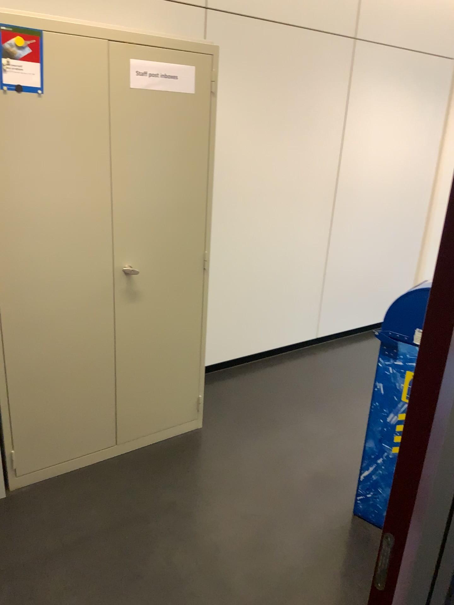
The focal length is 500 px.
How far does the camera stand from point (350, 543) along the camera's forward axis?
204cm

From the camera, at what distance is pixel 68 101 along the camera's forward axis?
6.13ft

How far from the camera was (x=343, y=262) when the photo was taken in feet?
12.4

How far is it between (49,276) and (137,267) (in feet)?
1.25

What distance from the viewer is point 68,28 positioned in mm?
1801

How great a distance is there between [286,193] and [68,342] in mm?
1755

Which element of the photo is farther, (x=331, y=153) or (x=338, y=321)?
(x=338, y=321)

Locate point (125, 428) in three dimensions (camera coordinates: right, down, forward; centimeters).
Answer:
(-49, 65, 248)

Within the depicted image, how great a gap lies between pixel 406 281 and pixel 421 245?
0.32 m

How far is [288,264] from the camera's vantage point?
136 inches

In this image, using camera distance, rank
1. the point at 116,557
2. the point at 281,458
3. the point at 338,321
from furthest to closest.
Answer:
1. the point at 338,321
2. the point at 281,458
3. the point at 116,557

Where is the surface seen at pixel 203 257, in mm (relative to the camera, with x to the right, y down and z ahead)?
(-109, -184, 2428)

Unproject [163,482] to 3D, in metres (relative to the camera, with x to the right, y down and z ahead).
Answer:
(-0.29, 0.86, 2.32)

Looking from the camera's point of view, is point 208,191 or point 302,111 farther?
point 302,111

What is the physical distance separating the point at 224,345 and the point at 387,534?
2330 mm

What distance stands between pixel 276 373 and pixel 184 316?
1175 mm

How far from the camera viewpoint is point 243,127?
294 cm

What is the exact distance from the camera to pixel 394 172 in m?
3.80

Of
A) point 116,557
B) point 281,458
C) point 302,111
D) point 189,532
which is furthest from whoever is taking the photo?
point 302,111

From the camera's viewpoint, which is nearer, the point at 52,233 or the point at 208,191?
the point at 52,233

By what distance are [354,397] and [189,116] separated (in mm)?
2008

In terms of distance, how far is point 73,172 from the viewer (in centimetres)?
196

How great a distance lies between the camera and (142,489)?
2.27 meters
